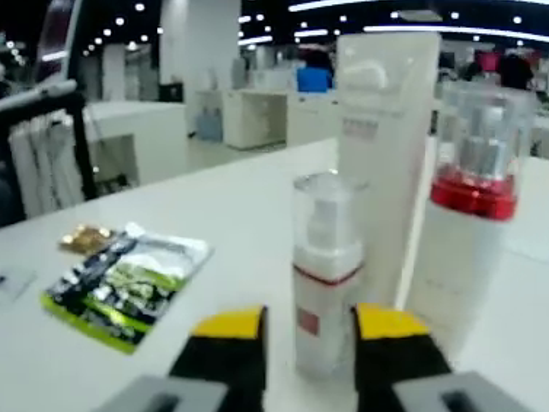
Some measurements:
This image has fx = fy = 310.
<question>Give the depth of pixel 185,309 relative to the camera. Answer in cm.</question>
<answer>23.3 centimetres from the camera.</answer>
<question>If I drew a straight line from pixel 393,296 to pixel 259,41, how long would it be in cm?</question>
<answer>That's roughly 568.7 centimetres.</answer>
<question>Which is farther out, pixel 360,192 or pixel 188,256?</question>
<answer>That would be pixel 188,256.</answer>
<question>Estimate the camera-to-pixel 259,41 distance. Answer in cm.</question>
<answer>Depth: 496.3 centimetres.</answer>
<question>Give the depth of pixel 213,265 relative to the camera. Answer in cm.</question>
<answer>It's 29.1 centimetres away.</answer>
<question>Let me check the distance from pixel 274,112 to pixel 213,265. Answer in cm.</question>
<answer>Estimated: 354.9 centimetres.</answer>
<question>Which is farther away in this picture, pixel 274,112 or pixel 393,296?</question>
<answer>Pixel 274,112, by depth.</answer>
